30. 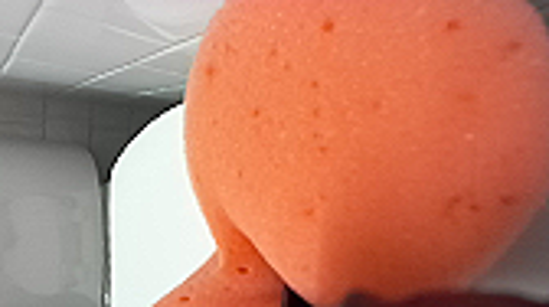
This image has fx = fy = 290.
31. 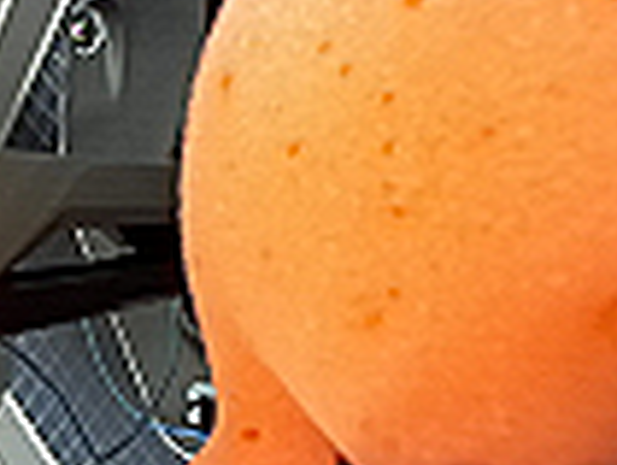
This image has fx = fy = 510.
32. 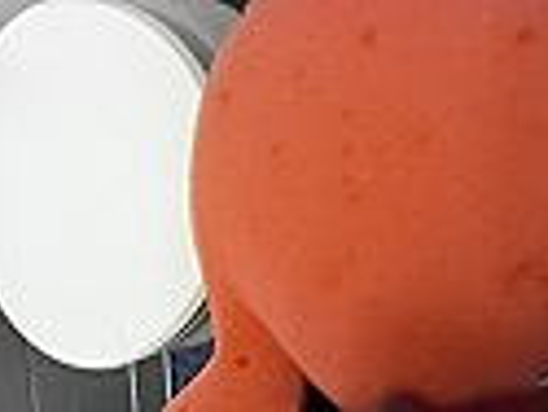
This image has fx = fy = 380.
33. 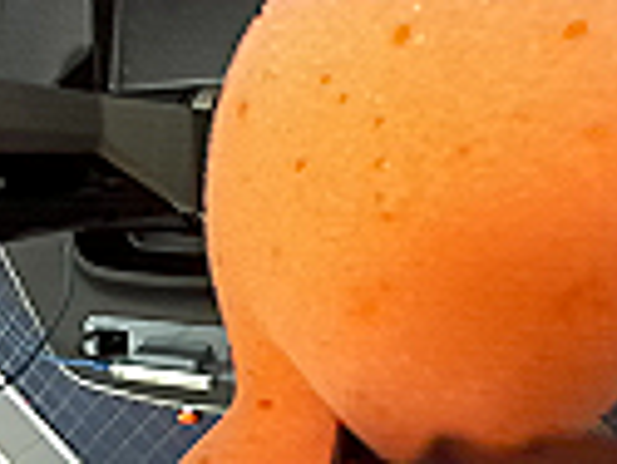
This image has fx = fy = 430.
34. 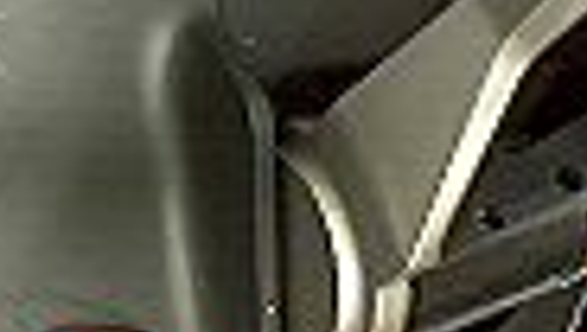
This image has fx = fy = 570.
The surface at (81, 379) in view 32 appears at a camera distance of 934 mm.
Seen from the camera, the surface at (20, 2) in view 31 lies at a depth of 1032 mm.
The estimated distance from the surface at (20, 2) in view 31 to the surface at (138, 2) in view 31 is 618 mm.
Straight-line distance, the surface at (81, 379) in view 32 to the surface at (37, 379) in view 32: 103 mm.
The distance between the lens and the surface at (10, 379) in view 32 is 819 mm.
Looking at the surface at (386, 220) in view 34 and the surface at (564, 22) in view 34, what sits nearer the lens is the surface at (564, 22) in view 34.
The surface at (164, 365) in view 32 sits 1081 mm from the camera.
